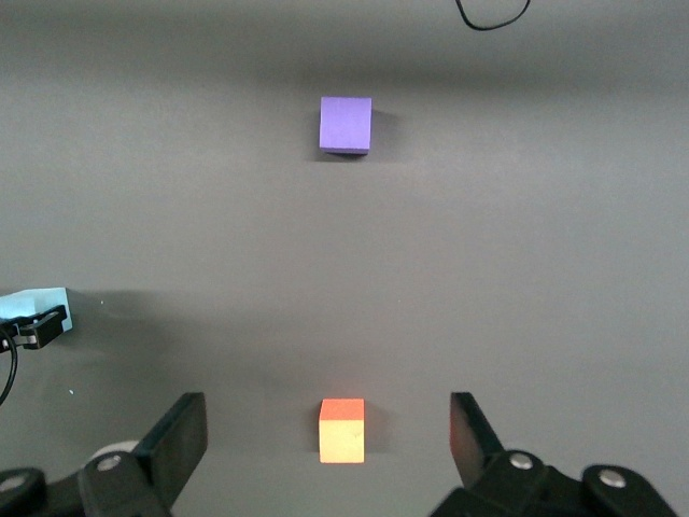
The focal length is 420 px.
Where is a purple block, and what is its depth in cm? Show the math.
Pixel: (346, 124)
Endpoints: (320, 124), (370, 126)
Span in pixels = √((370 - 320)² + (126 - 124)²) = 50 px
Real span ≈ 6.1 cm
Distance from the camera = focal length · real span / span in pixels = 420 · 6.1 / 50 = 51.2 cm
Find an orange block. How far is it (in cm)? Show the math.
Pixel: (343, 430)
Endpoints: (341, 399), (341, 463)
Span in pixels = 463 - 399 = 64 px
Real span ≈ 8.5 cm
Distance from the camera = focal length · real span / span in pixels = 420 · 8.5 / 64 = 55.8 cm
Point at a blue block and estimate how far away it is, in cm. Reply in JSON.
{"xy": [33, 304], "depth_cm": 55.0}
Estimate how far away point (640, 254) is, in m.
0.571
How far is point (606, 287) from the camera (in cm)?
57.9
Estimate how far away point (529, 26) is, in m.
0.535
